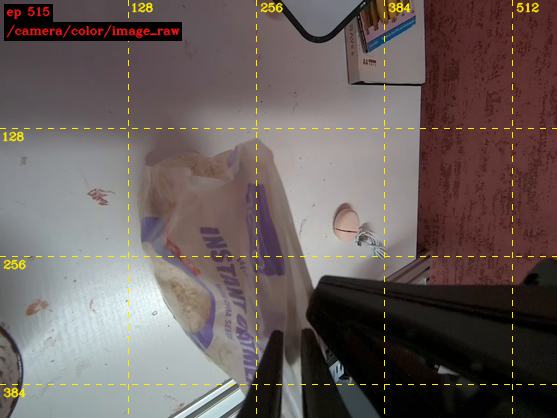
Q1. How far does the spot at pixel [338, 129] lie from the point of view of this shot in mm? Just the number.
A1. 362

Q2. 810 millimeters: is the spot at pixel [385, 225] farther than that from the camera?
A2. no

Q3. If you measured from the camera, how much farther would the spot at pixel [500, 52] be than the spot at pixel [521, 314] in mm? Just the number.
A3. 356

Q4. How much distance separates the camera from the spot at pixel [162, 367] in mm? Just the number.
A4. 259

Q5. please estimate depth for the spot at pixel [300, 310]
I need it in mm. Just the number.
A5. 94

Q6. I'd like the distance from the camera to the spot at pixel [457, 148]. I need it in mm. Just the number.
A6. 508

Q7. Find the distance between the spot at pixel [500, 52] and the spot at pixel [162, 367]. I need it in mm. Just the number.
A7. 723

